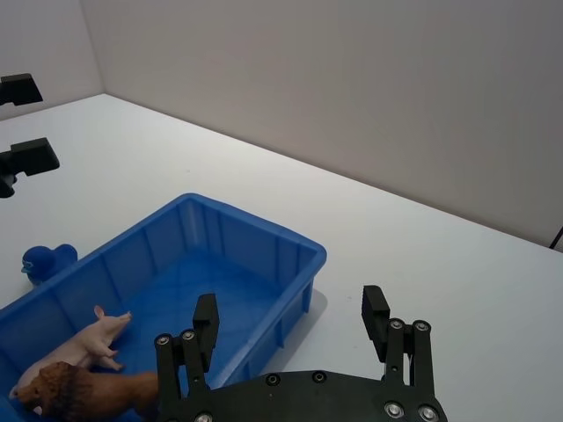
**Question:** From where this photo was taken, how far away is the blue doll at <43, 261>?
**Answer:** 13.6 in

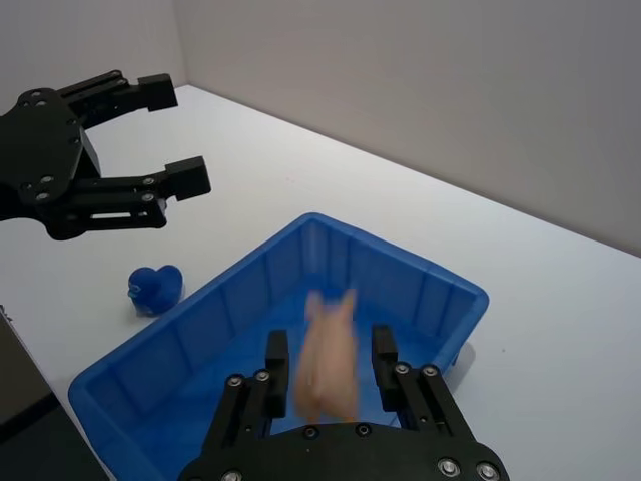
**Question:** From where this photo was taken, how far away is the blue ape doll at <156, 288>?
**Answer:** 14.0 in

